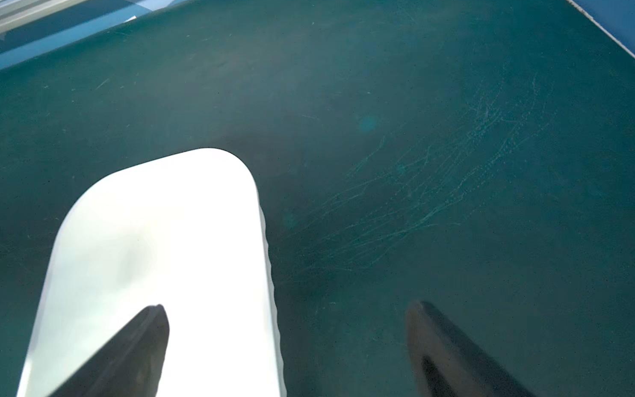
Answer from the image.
Question: Depth to the spot at pixel x=397, y=374, please. (in centimetres) Format: JSON
Answer: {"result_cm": 22.0}

Question: How long would a straight line from the spot at pixel x=369, y=312 to the spot at pixel x=545, y=50 be in centimetres? Format: JSON
Answer: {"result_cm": 30.0}

Question: Give the depth of the spot at pixel x=545, y=50 relative to the camera. (in centimetres) Format: JSON
Answer: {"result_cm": 31.1}

Question: As seen in the photo, which lies farther from the camera: the spot at pixel x=369, y=312 or the spot at pixel x=310, y=126? Format: JSON
Answer: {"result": "spot at pixel x=310, y=126"}

Question: How far is the spot at pixel x=232, y=346 from me, looking through this camera in centimetres? Format: JSON
Answer: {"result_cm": 23.2}

Question: The spot at pixel x=573, y=149 is how far from the camera in centimetres? Format: JSON
Answer: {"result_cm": 26.9}

